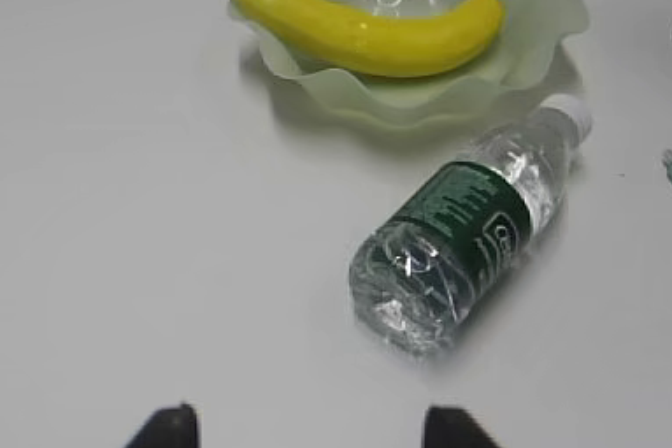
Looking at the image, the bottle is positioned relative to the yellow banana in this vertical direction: down.
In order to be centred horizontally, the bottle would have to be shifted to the left.
